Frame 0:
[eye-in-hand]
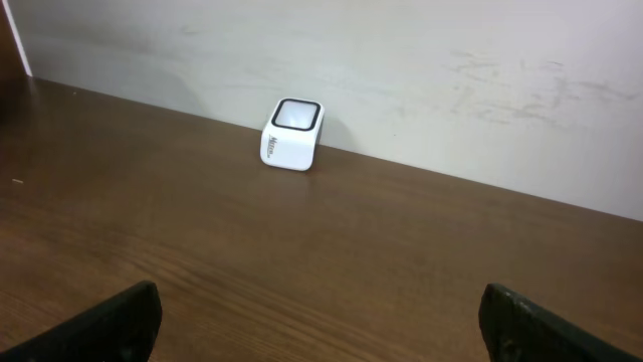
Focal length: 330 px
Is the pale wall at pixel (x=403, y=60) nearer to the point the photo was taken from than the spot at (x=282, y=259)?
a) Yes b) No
b) No
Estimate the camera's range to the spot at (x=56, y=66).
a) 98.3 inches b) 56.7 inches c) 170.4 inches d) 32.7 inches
d) 32.7 inches
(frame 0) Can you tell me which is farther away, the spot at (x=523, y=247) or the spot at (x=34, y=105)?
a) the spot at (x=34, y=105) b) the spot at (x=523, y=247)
a) the spot at (x=34, y=105)
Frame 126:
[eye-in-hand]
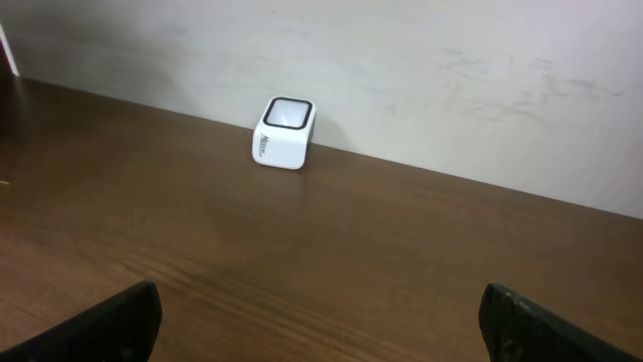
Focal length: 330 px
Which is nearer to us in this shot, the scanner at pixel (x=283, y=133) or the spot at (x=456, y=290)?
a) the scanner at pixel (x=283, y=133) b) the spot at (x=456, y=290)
b) the spot at (x=456, y=290)
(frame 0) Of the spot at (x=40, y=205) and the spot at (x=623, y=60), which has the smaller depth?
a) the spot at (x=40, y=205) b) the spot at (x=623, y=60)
a) the spot at (x=40, y=205)
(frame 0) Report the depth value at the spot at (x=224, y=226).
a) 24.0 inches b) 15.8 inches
b) 15.8 inches
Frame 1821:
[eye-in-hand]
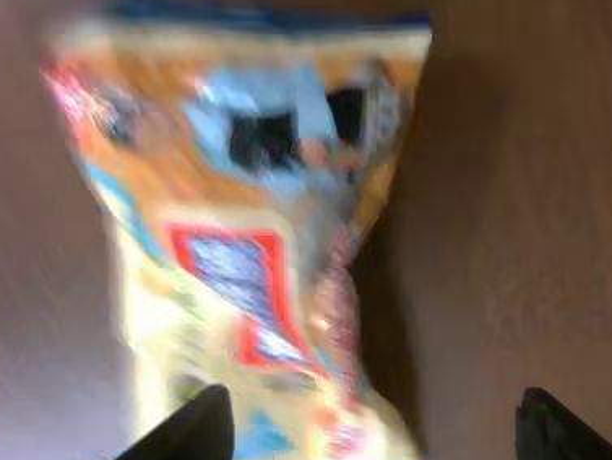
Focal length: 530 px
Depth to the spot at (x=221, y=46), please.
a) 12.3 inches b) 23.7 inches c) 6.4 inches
c) 6.4 inches
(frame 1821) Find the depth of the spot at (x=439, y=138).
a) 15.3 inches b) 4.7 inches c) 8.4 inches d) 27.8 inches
c) 8.4 inches
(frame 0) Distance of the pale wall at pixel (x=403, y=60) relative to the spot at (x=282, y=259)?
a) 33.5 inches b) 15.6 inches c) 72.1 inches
b) 15.6 inches
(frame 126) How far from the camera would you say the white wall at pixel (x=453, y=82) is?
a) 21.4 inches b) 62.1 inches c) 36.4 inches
a) 21.4 inches
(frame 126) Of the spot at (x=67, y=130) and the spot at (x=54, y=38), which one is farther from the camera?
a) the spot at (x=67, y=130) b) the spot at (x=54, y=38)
b) the spot at (x=54, y=38)
